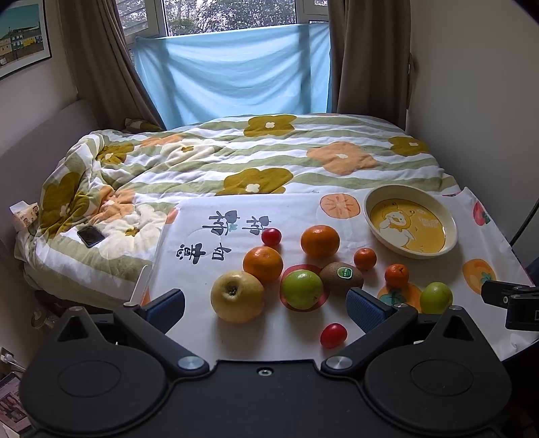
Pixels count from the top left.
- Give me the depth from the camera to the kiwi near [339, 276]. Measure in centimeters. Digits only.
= 33.1
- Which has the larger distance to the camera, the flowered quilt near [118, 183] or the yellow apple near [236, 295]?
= flowered quilt
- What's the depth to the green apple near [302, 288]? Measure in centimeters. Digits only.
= 31.4
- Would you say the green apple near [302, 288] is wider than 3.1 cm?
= Yes
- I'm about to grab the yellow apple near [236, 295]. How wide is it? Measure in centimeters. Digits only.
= 6.8
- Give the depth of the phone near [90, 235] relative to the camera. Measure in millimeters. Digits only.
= 766
